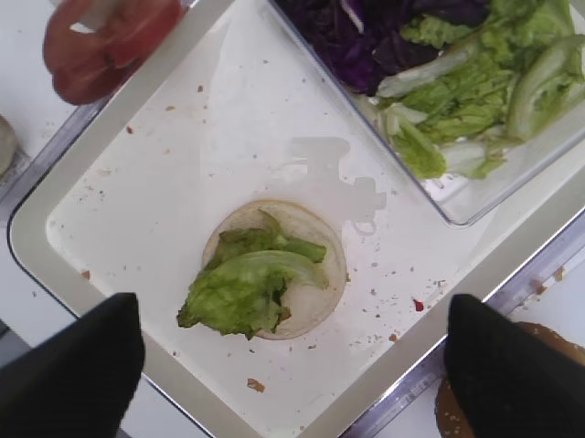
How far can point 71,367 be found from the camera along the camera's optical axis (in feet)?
0.28

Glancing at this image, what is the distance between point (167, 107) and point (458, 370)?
0.25 metres

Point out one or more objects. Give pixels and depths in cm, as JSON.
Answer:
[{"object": "tray", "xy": [120, 192], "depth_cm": 30.3}]

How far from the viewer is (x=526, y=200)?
29.0 cm

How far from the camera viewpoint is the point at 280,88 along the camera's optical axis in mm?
289

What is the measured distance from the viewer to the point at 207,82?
29.2cm

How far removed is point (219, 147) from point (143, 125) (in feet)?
0.17

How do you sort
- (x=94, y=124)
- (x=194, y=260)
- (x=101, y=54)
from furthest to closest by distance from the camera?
1. (x=194, y=260)
2. (x=94, y=124)
3. (x=101, y=54)

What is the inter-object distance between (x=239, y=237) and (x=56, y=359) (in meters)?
0.18

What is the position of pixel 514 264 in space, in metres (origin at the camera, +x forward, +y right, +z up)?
(0.275, 0.134, -0.036)

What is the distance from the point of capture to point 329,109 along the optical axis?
0.29m

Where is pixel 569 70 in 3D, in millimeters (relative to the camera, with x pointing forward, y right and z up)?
(250, 152, 75)

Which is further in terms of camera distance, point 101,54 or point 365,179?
point 365,179

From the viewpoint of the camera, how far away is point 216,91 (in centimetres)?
29.2

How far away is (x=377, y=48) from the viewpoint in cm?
27.0

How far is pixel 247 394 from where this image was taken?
31.7 centimetres

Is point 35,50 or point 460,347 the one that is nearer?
point 460,347

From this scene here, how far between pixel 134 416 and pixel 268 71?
0.847 ft
